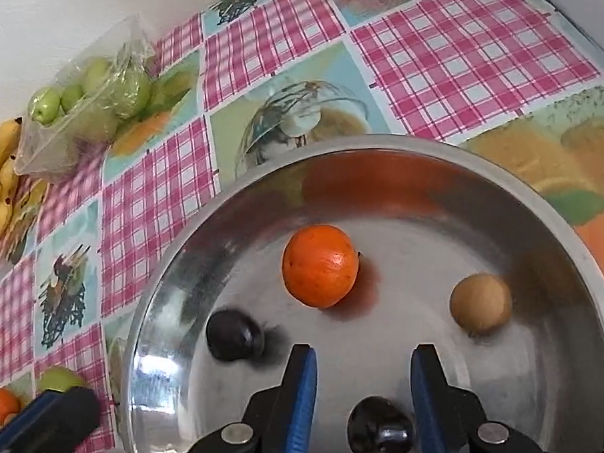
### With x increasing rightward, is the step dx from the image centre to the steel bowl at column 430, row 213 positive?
Yes.

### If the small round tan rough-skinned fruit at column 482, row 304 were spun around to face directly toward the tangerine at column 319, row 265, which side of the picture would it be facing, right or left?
Left.

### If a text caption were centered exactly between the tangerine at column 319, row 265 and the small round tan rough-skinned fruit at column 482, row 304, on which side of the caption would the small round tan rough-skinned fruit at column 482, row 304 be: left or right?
Right.

